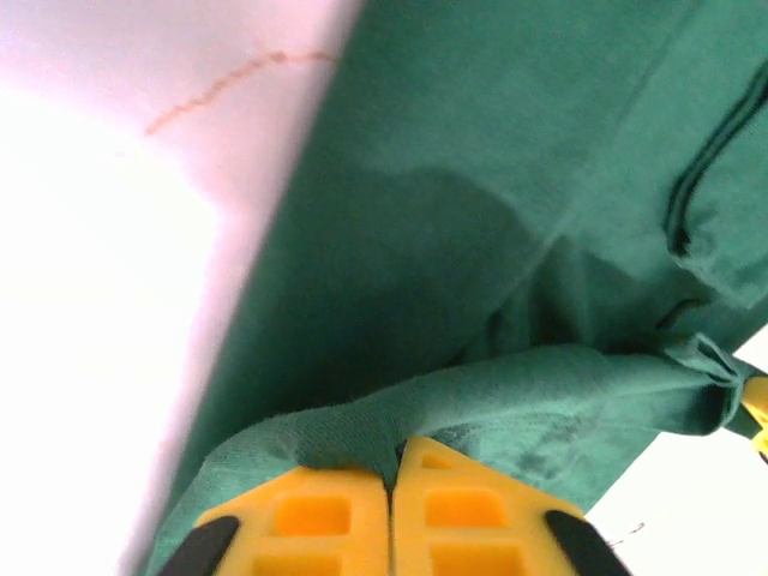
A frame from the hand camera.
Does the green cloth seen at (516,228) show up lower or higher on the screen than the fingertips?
Higher.
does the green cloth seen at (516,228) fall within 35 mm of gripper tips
No.
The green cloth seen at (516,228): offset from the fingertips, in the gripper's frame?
Right 34 mm; up 31 mm; forward 52 mm.
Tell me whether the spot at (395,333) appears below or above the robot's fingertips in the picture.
Above.
